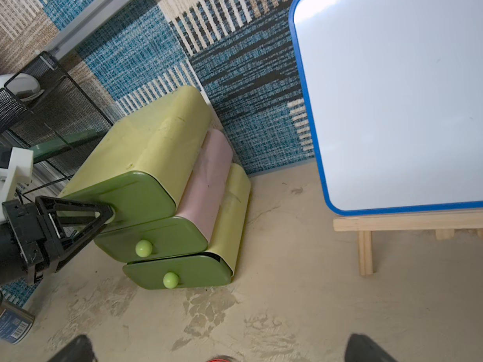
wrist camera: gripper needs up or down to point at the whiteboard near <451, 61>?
Up.
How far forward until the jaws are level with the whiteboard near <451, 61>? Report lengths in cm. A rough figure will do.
17 centimetres.
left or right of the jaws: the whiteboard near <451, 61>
Right.
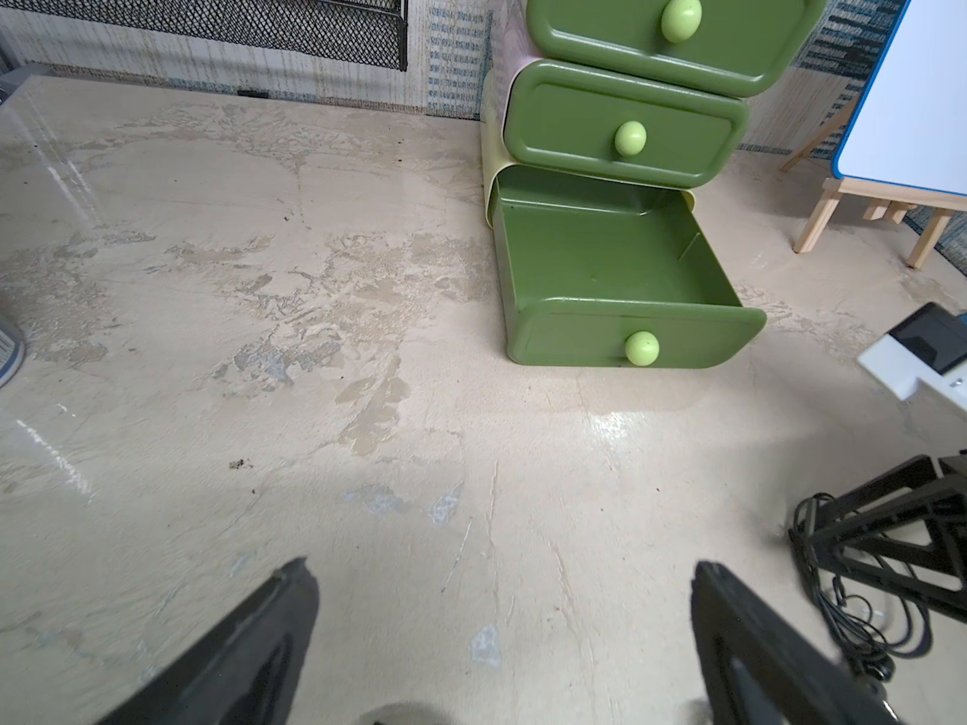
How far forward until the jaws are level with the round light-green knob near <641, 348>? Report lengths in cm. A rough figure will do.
20 centimetres.
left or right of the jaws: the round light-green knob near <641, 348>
Right.
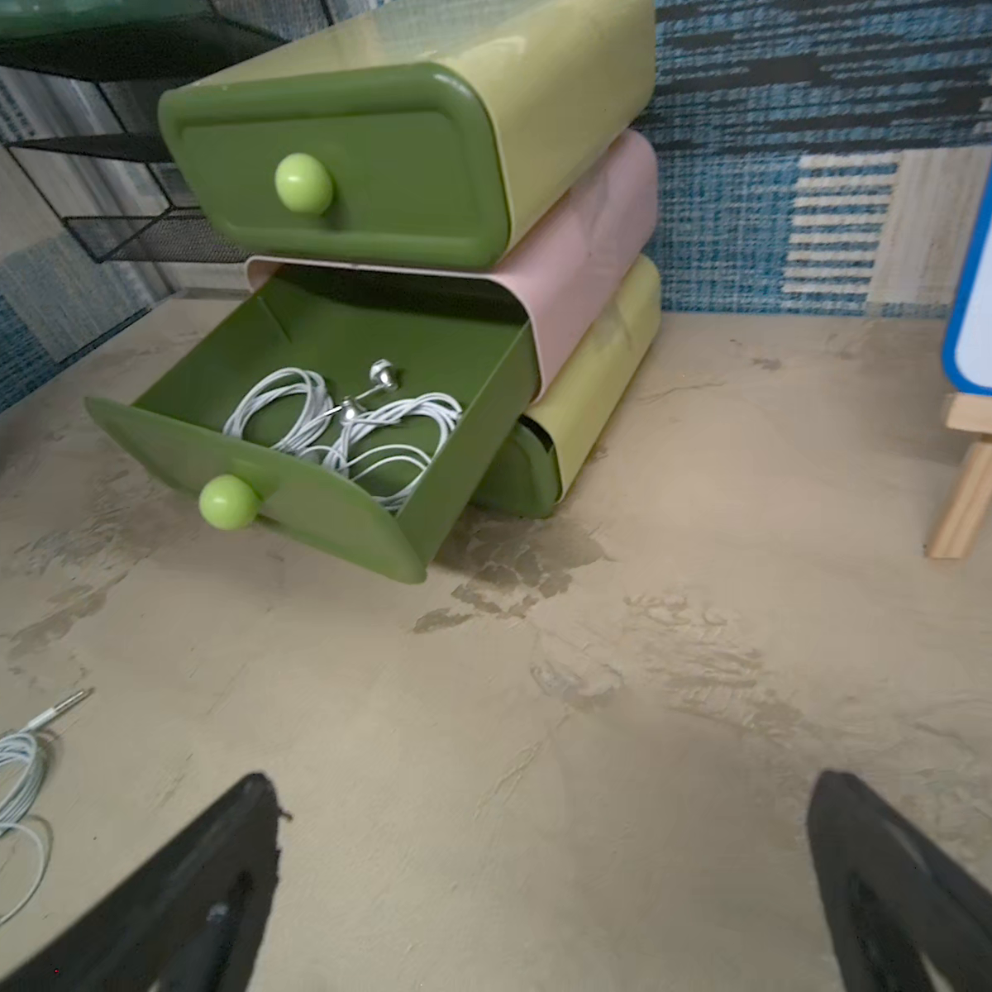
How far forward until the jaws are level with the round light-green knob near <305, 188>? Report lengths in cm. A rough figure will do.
22 centimetres.
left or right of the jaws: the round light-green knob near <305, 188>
Left.
